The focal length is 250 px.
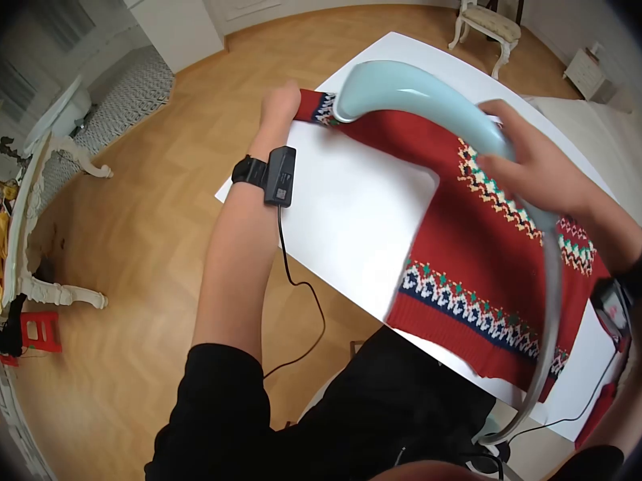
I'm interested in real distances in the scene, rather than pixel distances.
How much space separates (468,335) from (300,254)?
0.252 m

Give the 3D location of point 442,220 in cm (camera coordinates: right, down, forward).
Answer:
(16.7, -2.8, 30.9)

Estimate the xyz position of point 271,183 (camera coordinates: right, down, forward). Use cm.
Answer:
(-5.8, -6.7, 28.0)

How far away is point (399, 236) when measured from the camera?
315 millimetres

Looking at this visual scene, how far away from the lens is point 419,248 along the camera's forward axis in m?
0.301

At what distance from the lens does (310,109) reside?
0.371 m

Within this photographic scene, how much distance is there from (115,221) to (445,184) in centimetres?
213.7

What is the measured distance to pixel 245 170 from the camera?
0.295 m

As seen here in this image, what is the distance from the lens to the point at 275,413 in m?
0.912

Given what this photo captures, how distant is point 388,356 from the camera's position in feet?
1.266

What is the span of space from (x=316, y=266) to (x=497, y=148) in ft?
0.828

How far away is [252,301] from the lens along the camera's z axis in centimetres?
27.3

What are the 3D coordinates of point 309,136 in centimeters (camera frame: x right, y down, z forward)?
(-1.8, -16.8, 37.1)

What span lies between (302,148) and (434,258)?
0.831ft

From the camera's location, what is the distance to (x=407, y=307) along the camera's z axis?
27.8 centimetres

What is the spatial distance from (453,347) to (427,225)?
6.55 inches

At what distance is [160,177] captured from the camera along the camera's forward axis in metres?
1.370

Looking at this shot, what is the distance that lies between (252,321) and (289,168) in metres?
0.185
